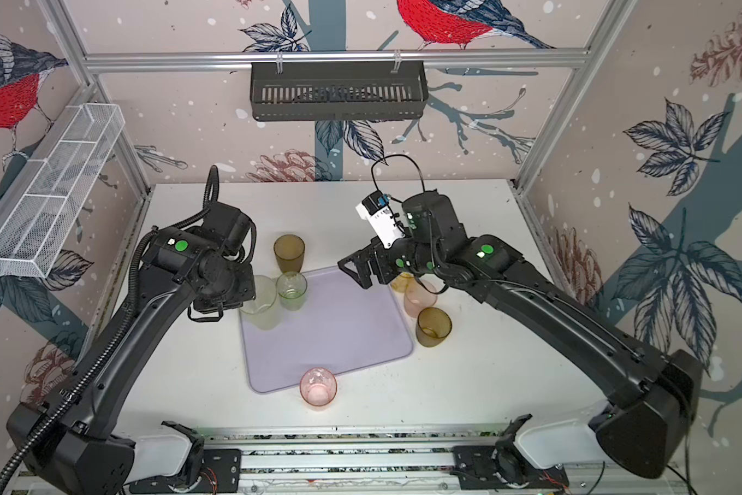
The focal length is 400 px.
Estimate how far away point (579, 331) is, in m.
0.452
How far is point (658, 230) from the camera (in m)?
0.762
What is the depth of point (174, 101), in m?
1.051
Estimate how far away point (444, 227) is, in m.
0.560
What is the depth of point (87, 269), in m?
0.988
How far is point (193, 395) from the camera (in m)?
0.833
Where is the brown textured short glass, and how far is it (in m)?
(433, 325), 0.899 m
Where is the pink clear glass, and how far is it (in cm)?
(318, 388), 83.8 cm
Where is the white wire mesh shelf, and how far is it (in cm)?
(30, 239), 71.5 cm
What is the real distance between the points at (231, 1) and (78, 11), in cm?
34.1
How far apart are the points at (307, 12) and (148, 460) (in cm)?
89.1
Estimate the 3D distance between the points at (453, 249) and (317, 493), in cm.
52.0
